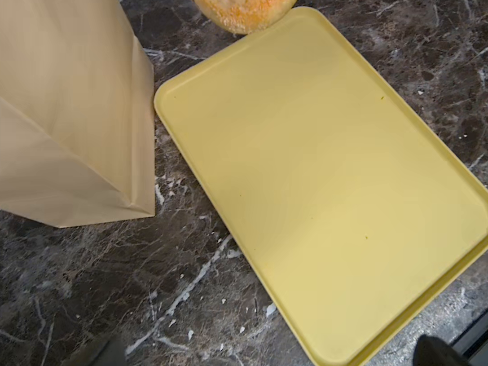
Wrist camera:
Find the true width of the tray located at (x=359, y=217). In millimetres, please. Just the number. 277
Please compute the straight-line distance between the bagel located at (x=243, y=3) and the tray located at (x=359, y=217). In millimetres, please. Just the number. 255
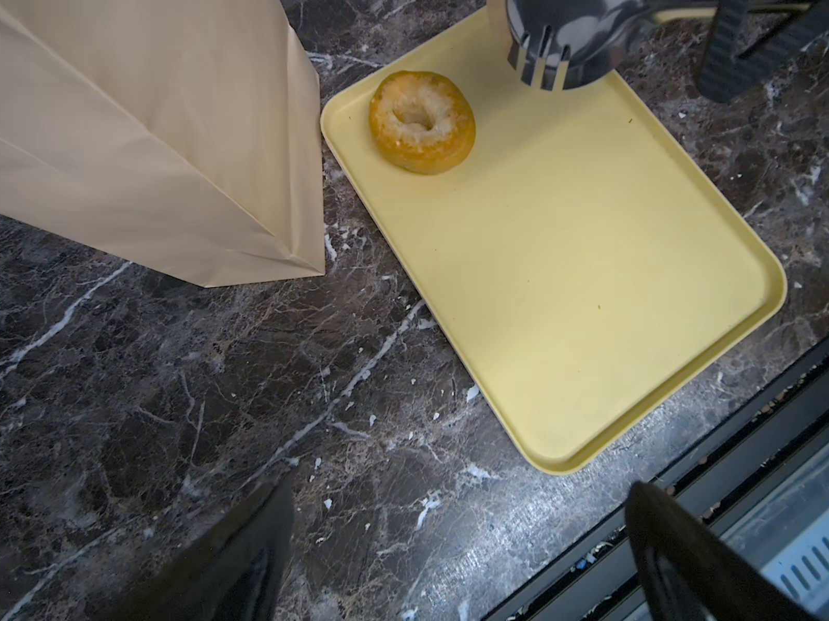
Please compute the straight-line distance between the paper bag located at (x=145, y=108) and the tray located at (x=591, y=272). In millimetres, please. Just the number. 307
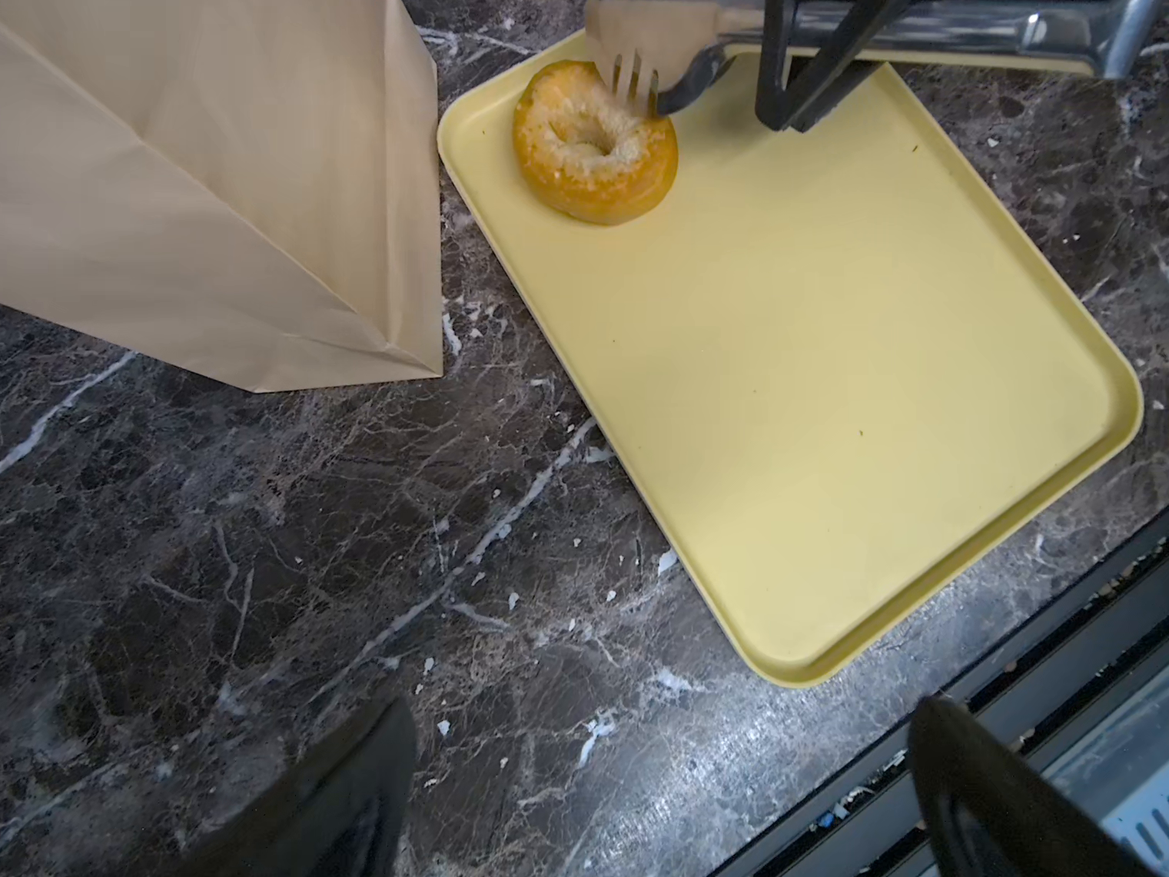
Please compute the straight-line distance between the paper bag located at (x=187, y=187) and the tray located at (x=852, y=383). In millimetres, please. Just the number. 297
